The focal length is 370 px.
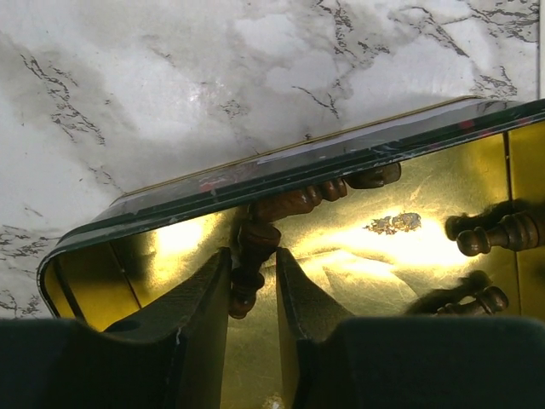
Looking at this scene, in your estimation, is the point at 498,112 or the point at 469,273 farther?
the point at 469,273

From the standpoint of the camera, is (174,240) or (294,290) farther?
(174,240)

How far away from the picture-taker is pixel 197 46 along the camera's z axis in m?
0.140

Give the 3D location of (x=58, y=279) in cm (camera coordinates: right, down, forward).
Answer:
(-6.7, 2.3, 11.4)

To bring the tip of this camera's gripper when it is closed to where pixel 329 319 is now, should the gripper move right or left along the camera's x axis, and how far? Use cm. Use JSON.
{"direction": "right", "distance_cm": 2.0}

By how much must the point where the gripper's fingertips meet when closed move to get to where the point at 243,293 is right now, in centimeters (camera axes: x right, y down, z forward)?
(-0.4, 1.6, 0.1)

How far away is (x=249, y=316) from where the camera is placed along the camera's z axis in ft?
0.560

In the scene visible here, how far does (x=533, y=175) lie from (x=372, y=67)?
0.240 feet

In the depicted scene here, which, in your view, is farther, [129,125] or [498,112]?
[129,125]

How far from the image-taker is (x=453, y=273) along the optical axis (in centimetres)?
16.6

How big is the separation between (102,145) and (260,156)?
0.064 metres

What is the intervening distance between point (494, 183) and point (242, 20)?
0.121m

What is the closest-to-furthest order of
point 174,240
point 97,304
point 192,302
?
point 192,302, point 97,304, point 174,240

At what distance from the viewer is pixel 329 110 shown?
147 millimetres

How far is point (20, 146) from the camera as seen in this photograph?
0.490ft

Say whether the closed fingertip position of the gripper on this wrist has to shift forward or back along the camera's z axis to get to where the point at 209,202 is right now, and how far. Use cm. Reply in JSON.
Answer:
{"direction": "back", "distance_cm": 4.2}

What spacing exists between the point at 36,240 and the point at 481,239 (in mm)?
190

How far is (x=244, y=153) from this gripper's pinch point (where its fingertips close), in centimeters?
4.2

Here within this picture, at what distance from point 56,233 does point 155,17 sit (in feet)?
0.328

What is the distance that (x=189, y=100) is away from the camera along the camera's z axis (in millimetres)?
145

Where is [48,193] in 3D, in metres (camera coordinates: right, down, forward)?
(-0.095, -0.005, 0.155)

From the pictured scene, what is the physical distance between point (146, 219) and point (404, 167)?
0.337 ft

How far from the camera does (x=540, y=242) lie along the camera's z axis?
0.476 ft

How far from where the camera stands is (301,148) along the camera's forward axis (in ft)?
0.482

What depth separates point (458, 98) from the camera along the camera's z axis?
0.147m

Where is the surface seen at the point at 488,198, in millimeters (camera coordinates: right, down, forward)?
(91, -3, 156)

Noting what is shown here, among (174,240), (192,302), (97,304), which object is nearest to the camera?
(192,302)
